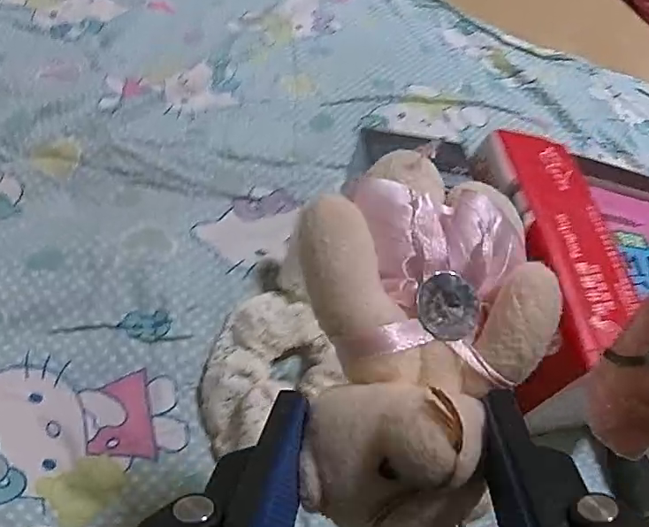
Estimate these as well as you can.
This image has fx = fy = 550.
**Question:** Where in the image can you see a pink satin dress?
**Answer:** x=393, y=227

**Question:** Next, the distance between the surface at x=636, y=175 and the surface at x=343, y=458. Tell me briefly.
**Answer:** Best guess: 48.8 centimetres.

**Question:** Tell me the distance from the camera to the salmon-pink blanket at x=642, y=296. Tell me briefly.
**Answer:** I can't spot any salmon-pink blanket.

**Question:** what depth is the surface at x=181, y=408 at
Tell me briefly.
**Answer:** That's 25.9 centimetres.

**Question:** Can you tell if the Hello Kitty blanket at x=5, y=178 is more than 10 centimetres away from the camera? Write 1 for yes and 0 for no.
**Answer:** 1

